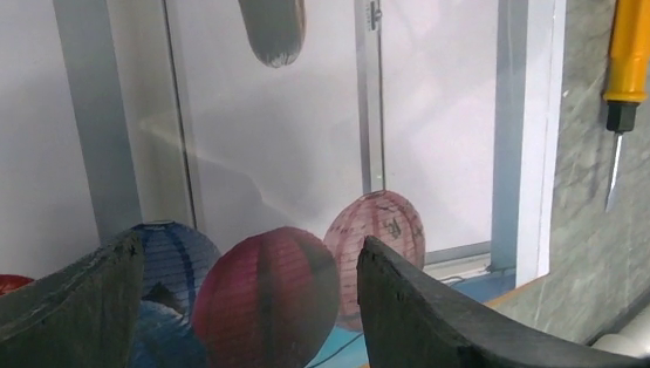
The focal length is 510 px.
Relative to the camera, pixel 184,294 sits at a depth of 161 mm.
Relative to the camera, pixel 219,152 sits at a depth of 157 mm.
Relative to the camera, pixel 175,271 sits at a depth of 157 mm.
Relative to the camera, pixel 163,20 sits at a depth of 138 mm.
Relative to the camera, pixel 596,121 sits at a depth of 290 mm.
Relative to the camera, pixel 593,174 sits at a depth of 300 mm.
